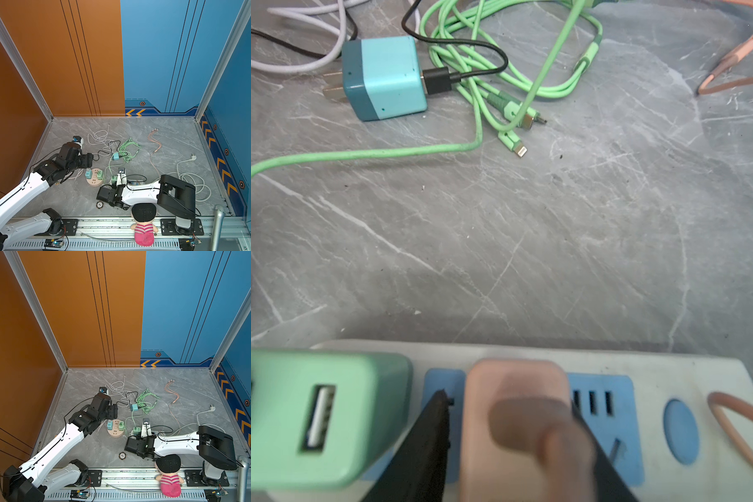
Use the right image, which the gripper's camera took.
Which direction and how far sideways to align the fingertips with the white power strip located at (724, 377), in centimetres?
9.4 centimetres to the right.

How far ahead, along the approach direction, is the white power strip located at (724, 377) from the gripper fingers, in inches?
0.7 inches.

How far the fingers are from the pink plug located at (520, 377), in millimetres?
21 millimetres.

